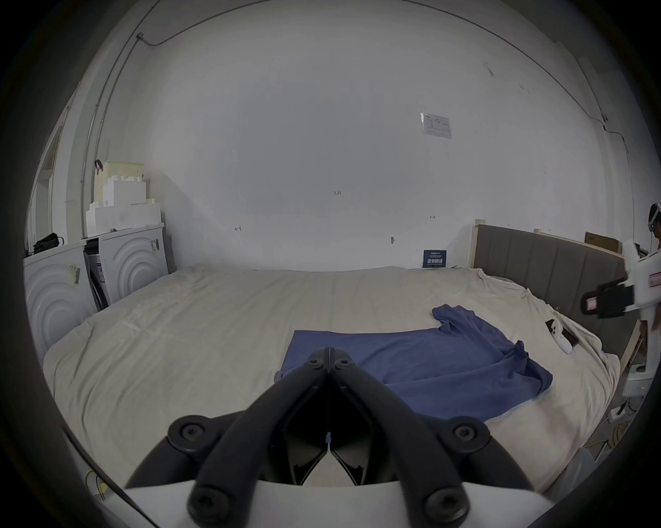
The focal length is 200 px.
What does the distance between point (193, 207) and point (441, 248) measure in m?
1.710

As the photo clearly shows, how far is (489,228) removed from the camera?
930 millimetres

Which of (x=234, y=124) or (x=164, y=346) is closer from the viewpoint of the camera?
(x=164, y=346)

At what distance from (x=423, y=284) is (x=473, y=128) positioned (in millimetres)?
1203

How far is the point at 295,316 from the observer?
622 mm

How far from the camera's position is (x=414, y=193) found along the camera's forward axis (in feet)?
3.632

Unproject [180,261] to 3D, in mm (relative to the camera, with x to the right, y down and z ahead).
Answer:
(-1146, -21, 1247)

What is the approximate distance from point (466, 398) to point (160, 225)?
5.653 ft

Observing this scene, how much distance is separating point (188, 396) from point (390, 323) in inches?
22.12

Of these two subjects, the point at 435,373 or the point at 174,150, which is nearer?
the point at 435,373

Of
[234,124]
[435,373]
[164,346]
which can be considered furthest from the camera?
[234,124]

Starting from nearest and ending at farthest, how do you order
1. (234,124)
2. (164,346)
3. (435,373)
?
(435,373)
(164,346)
(234,124)

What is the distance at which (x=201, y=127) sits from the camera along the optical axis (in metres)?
1.003

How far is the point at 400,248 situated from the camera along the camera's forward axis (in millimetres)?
1192

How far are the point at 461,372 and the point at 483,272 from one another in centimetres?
81.0

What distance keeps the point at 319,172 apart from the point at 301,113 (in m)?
0.418

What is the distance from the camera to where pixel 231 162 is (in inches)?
42.49

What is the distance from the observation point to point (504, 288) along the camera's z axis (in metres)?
0.711

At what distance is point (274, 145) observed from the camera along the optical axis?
105.3cm

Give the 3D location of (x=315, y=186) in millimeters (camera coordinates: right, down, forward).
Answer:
(-85, -455, 1118)

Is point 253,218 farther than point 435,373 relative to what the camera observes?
Yes

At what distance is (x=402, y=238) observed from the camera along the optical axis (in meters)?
1.177

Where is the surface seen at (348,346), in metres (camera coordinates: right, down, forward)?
(0.044, 0.205, 0.467)
